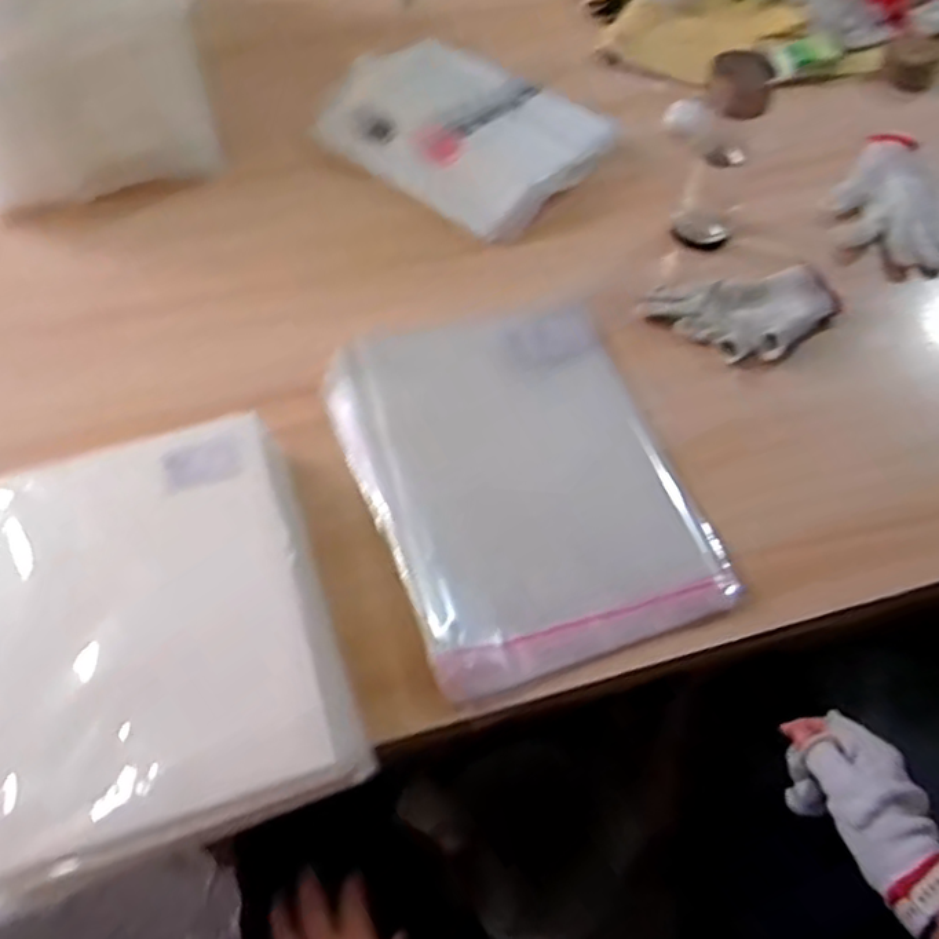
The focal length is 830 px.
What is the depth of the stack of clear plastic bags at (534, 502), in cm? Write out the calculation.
Edge pixels: (455, 323), (592, 658)
Real size ≈ 31.6 cm
Apparent size = √((592 - 455)² + (658 - 323)²) = 362 px
Depth = focal length × real size / apparent size = 830 × 31.6 / 362 = 72.5 cm
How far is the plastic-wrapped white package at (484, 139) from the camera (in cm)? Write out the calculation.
Edge pixels: (356, 61), (568, 189)
Real size ≈ 29.1 cm
Apparent size = √((568 - 356)² + (189 - 61)²) = 248 px
Depth = focal length × real size / apparent size = 830 × 29.1 / 248 = 97.4 cm
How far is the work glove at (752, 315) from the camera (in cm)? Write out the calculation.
Edge pixels: (646, 318), (831, 288)
Real size ≈ 18.3 cm
Apparent size = √((831 - 646)² + (318 - 288)²) = 187 px
Depth = focal length × real size / apparent size = 830 × 18.3 / 187 = 81.2 cm
